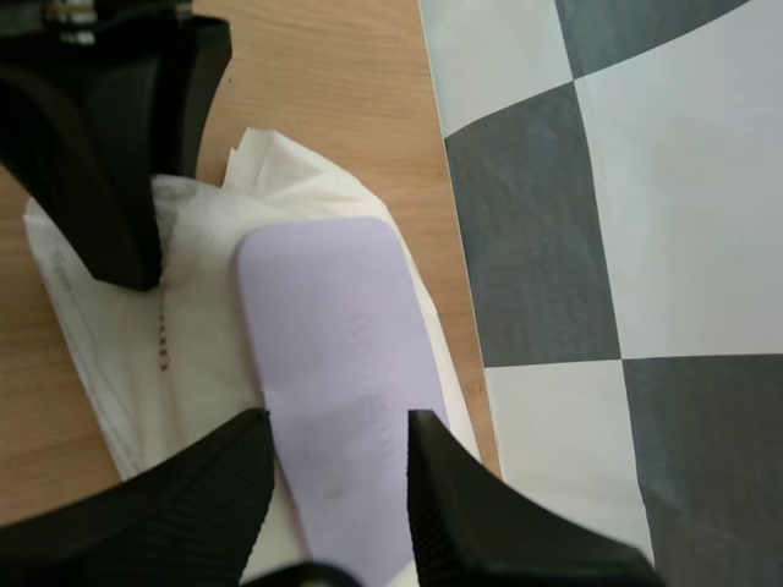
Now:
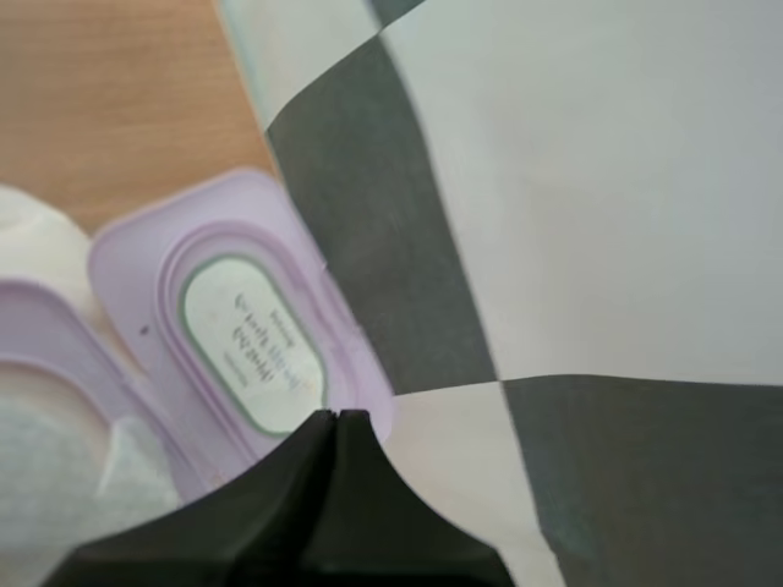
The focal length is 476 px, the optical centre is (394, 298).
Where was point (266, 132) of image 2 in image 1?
[444, 140]
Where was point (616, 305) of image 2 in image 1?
[747, 300]
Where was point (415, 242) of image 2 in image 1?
[565, 243]
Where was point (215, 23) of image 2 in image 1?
[422, 51]
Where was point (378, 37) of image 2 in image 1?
[572, 84]
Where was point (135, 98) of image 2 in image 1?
[370, 96]
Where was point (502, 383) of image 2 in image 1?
[623, 361]
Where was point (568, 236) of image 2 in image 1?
[712, 248]
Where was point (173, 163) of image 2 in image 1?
[387, 149]
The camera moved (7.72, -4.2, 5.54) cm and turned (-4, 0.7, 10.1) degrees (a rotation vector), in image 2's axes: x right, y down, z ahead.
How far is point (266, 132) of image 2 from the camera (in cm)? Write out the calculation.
In image 1: (444, 140)
Lens distortion: small
With the camera's turn undone = (444, 140) rotated by (4, -0.7, -10.1) degrees = (407, 96)
Shift in x = 407 - 266 = 141 px
Pixels from centre = 407 - 394 = 13 px
Depth = (focal length · move right - pixels from centre · move ahead) / shift = (476 · 7.72 - 13 · 5.54) / 141 = (3674.72 - 72.02) / 141 = 3602.7 / 141 = 25.6 cm
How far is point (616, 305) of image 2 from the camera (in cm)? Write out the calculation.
In image 1: (747, 300)
Lens distortion: small
With the camera's turn undone = (747, 300) rotated by (4, -0.7, -10.1) degrees = (732, 206)
Shift in x = 732 - 616 = 116 px
Pixels from centre = 732 - 394 = 338 px
Depth = (focal length · move right - pixels from centre · move ahead) / shift = (476 · 7.72 - 338 · 5.54) / 116 = (3674.72 - 1872.52) / 116 = 1802.2 / 116 = 15.5 cm
